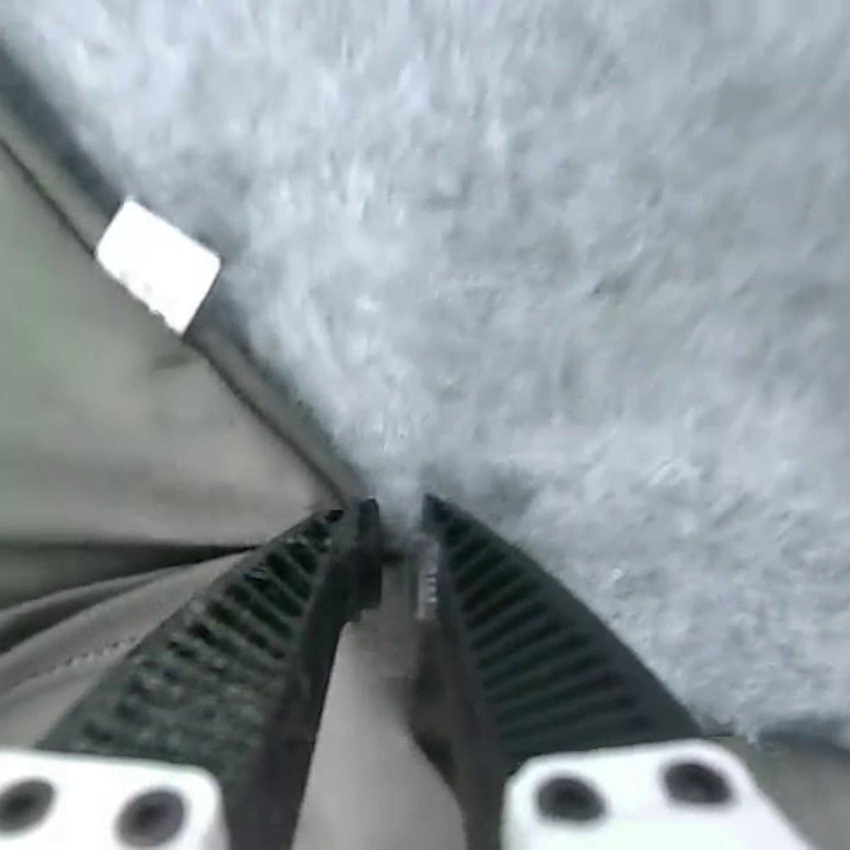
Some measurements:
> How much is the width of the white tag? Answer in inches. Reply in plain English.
Best guess: 0.5 in.
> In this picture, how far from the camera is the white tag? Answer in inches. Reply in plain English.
Looks like 4.8 in.
